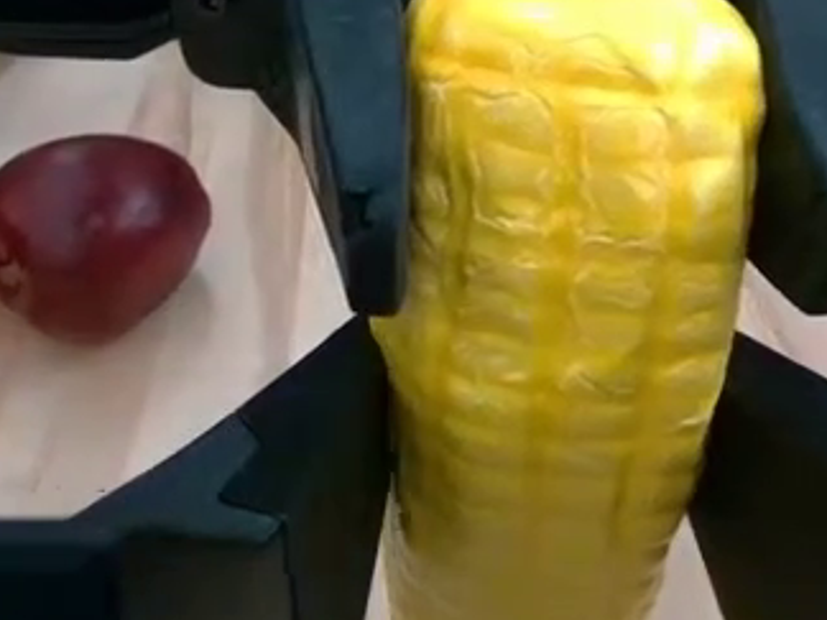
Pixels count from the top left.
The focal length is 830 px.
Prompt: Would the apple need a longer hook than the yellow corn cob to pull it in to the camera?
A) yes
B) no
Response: A

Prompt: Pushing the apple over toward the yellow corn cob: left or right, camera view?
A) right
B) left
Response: A

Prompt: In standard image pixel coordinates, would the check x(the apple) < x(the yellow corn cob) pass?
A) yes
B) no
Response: A

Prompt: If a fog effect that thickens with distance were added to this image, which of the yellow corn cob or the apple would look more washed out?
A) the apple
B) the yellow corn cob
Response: A

